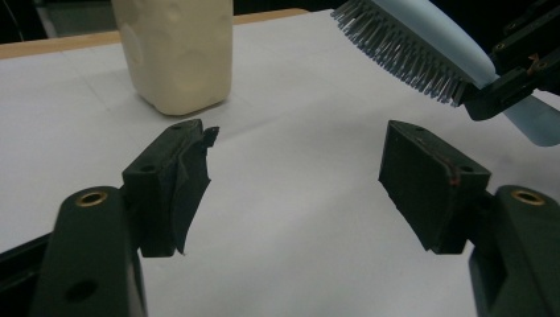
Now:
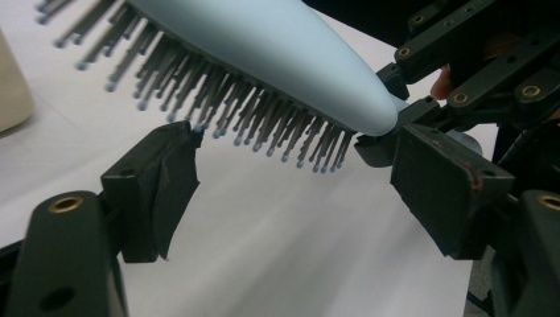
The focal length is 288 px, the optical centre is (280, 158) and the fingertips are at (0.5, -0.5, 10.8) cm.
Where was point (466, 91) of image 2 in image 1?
[546, 60]
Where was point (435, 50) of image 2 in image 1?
[524, 43]
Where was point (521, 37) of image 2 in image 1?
out of view
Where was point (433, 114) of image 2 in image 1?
[521, 78]
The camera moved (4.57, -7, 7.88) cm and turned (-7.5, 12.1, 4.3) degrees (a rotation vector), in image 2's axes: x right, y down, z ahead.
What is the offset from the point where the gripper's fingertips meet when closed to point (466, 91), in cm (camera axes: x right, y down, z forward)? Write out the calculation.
Same point in image 1: (546, 60)
Lens distortion: small
Corrected for the turn = (546, 60) rotated by (7.5, -12.1, -4.3) degrees = (453, 18)
Shift in y = 18 − 91 = -73 px
Pixels from centre = 18 − 158 = -140 px
Depth = (focal length × move down − pixels from centre × move ahead) ÷ shift = (288 × (-7) − (-140) × 7.88) ÷ (-73) = (-2016 − (-1103.2)) ÷ (-73) = -912.8 ÷ (-73) = 12.5 cm
Right of the camera ≈ 8.2 cm
Down from the camera ≈ -3.0 cm
Offset = (right, down, depth) − fingertips = (8.2, -3.0, 12.5) − (0.5, -0.5, 10.8) = (7.7, -2.5, 1.7) cm
If I closed now, would that point be between the fingertips? no
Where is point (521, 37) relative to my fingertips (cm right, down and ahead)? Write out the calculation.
Same point in image 1: out of view, so can't triangulate
Estimated depth ≈ 13.5 cm
Right of the camera = (x − centre x) × depth ÷ focal length = (521 − 280) × 13.5 ÷ 288 = 11.3 cm
Down from the camera = (y − centre y) × depth ÷ focal length = (37 − 158) × 13.5 ÷ 288 = -5.7 cm
Offset = (right, down, depth) − fingertips = (11.3, -5.7, 13.5) − (0.5, -0.5, 10.8) = (10.8, -5.2, 2.7) cm
If I closed now, would that point be between the fingertips? no
